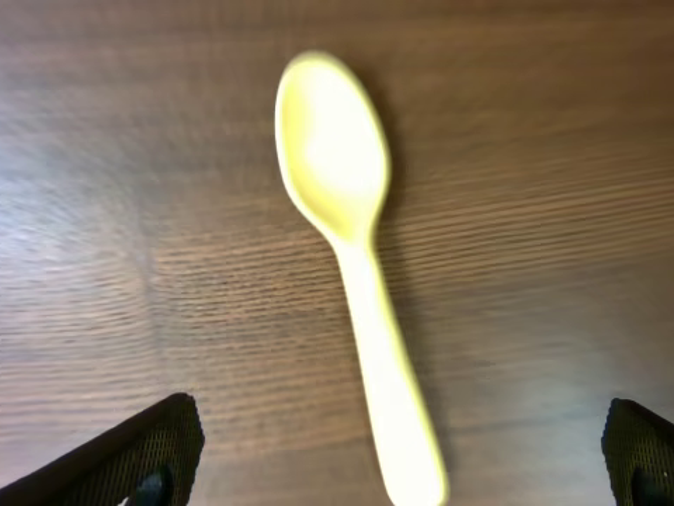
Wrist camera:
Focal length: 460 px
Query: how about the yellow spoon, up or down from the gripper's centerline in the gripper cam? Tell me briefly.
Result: Up, in its own frame.
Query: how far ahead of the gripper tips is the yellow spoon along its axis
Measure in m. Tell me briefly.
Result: About 0.070m along the axis.
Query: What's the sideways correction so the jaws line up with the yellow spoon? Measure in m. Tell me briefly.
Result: For the yellow spoon: 0.023m to the left.
